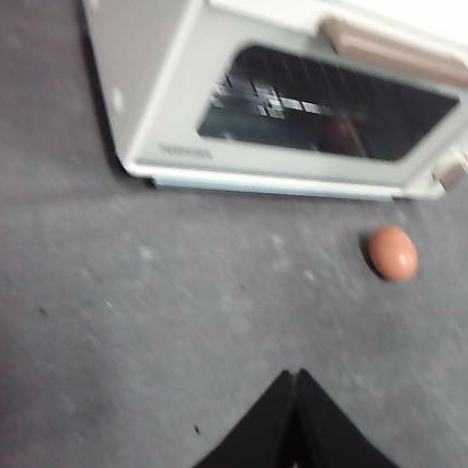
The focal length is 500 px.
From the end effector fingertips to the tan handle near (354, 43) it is 9.5 inches.
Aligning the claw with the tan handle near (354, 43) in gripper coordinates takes 1.3 inches right and 3.5 inches up.
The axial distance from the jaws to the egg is 14.2 inches.
